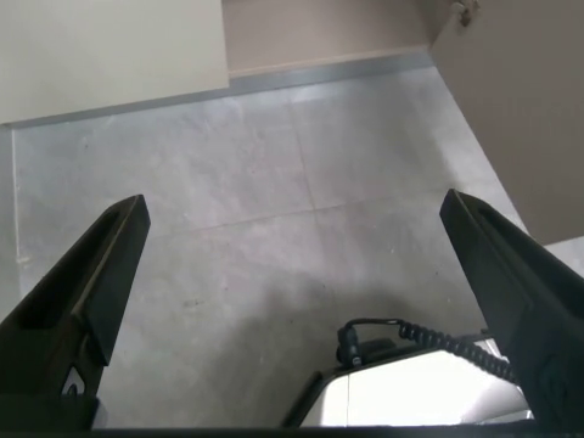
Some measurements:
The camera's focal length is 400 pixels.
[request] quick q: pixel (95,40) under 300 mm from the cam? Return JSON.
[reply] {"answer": false}
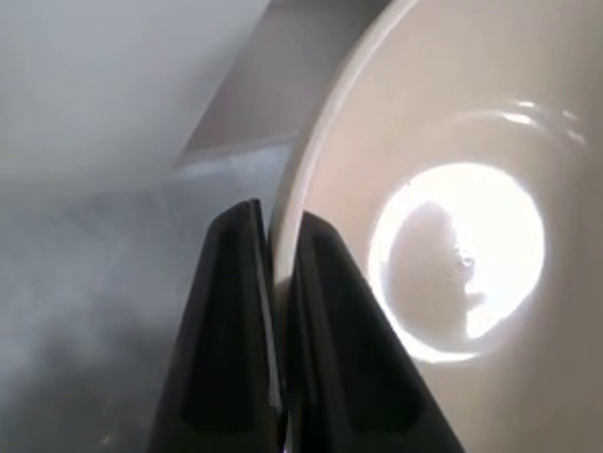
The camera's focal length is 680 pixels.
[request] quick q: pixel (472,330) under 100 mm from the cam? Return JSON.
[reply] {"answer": false}
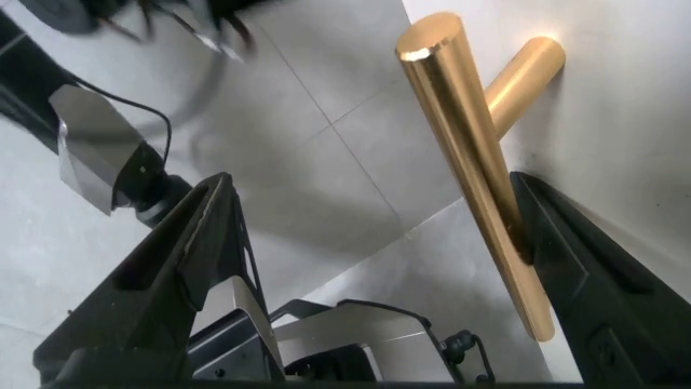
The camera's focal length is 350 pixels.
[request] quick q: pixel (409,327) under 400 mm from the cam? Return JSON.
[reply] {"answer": false}
